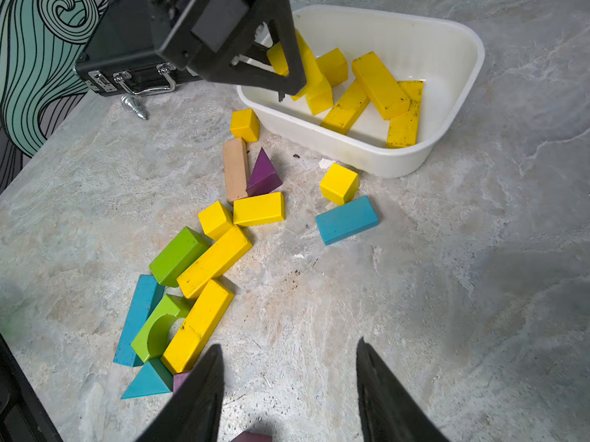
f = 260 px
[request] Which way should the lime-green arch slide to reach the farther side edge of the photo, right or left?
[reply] Right.
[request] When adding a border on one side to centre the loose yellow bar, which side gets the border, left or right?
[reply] Left.
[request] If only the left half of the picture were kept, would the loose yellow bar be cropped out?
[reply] No.
